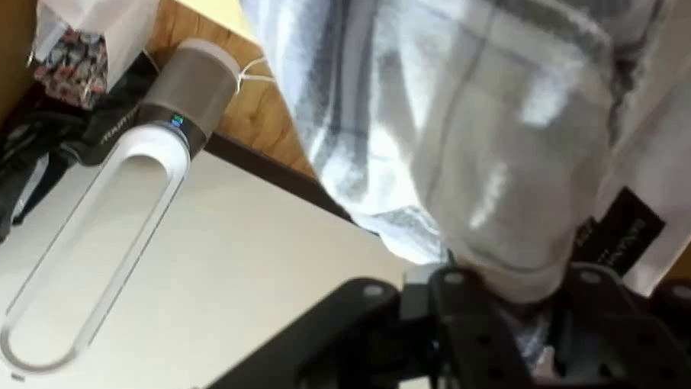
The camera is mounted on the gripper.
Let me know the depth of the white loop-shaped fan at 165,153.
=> Depth: 156 cm.
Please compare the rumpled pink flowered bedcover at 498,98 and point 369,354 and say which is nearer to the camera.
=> I can't spot any rumpled pink flowered bedcover.
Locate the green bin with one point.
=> I'd need a view that shows the green bin, and this one doesn't.
